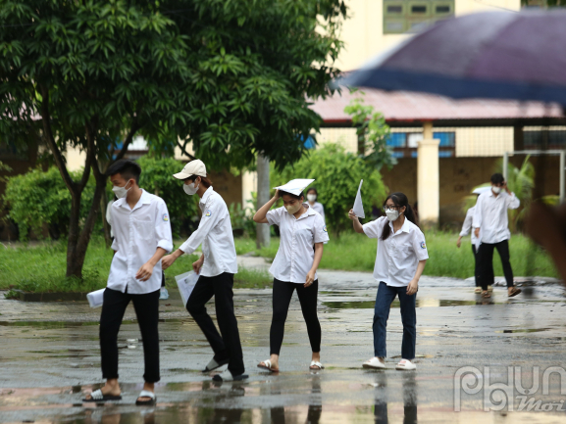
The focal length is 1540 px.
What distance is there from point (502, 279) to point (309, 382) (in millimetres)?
18887

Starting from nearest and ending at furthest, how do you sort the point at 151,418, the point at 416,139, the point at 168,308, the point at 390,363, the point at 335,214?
the point at 151,418 → the point at 390,363 → the point at 168,308 → the point at 335,214 → the point at 416,139

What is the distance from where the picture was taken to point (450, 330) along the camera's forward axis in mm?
18714

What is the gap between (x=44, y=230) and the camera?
5946 centimetres

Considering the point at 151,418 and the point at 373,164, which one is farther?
the point at 373,164

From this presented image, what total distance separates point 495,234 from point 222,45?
5.60 metres

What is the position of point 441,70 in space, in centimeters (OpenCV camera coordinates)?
(53, -47, 509)

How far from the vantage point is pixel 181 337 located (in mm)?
17709

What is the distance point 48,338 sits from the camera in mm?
17406

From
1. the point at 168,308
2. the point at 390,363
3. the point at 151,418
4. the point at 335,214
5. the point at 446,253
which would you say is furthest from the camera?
the point at 335,214

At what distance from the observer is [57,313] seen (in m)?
21.9

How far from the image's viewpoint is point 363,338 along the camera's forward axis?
693 inches

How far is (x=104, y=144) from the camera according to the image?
3008 cm

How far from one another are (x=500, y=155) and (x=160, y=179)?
2334 centimetres

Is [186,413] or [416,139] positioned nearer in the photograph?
[186,413]

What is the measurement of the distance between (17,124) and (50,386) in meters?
15.2

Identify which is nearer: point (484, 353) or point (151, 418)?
point (151, 418)

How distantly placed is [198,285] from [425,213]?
162 feet

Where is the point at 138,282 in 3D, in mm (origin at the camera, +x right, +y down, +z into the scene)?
(-1069, 523, 11396)

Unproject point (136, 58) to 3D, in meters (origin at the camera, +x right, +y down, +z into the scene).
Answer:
(-2.26, -2.38, 23.78)

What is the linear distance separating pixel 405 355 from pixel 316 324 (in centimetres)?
88

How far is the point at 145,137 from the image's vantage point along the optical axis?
29492mm

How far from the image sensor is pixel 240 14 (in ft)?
82.9
